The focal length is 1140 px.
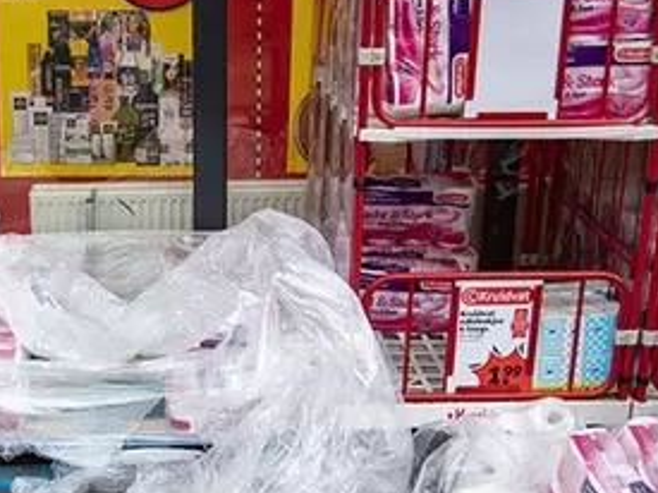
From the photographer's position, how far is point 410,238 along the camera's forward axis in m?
4.07

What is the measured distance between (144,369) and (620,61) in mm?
1748

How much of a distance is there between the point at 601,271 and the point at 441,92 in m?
0.83

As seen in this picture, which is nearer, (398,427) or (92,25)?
(398,427)

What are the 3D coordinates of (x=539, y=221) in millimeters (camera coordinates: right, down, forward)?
(832, -102, 4648)

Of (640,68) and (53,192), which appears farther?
(53,192)

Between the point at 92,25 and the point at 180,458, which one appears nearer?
the point at 180,458

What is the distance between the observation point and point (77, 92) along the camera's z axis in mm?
4668

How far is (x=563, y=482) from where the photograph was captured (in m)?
3.34

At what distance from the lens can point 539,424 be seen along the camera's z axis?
143 inches

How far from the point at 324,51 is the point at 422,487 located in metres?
1.63

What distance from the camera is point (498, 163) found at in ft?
14.6

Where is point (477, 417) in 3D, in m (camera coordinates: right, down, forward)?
(0.46, 0.54, 3.70)

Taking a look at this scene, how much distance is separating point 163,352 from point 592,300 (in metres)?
1.43

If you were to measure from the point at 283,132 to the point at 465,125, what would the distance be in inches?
58.2

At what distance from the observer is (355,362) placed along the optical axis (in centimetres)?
348

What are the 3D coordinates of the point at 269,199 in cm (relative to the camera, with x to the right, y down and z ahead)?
(-26, -20, 481)

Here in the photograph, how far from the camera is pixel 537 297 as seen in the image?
373cm

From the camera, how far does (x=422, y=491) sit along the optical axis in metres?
3.53

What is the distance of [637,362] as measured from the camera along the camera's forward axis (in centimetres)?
385

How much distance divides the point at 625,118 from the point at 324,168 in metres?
1.15
